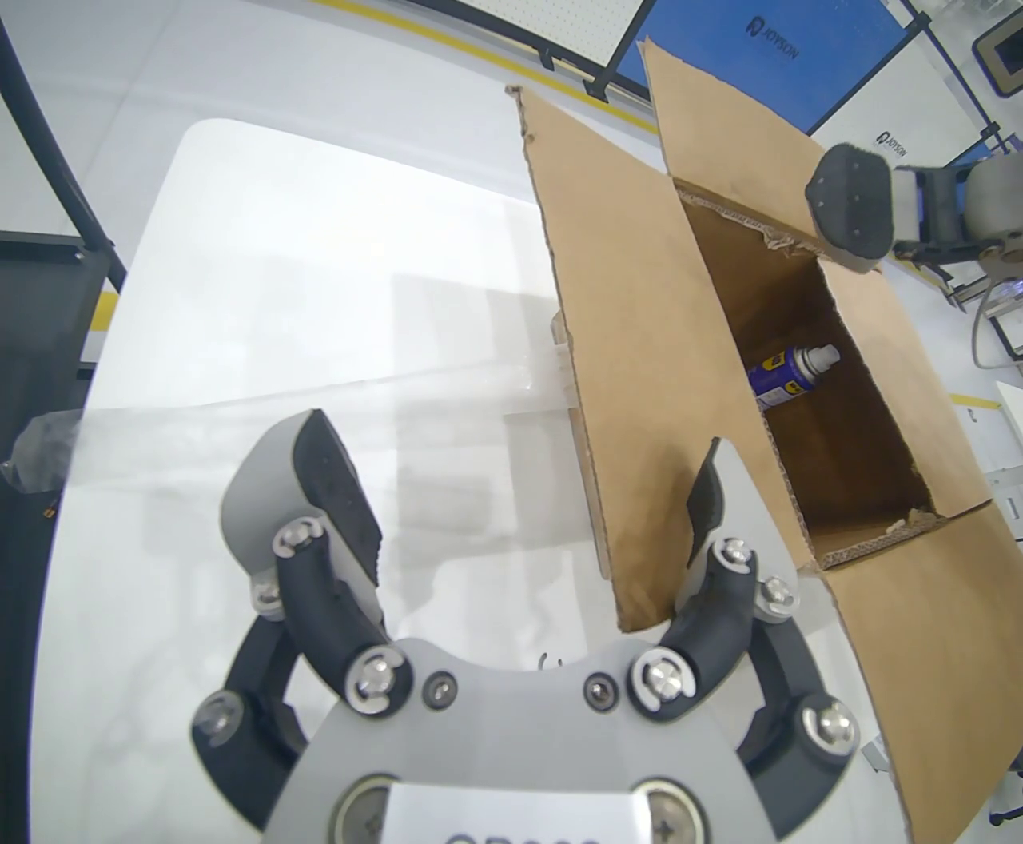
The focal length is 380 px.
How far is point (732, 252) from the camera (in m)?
0.301
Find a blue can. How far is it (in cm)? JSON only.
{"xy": [791, 374], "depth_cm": 34.0}
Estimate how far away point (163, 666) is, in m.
0.176
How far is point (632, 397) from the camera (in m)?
0.129
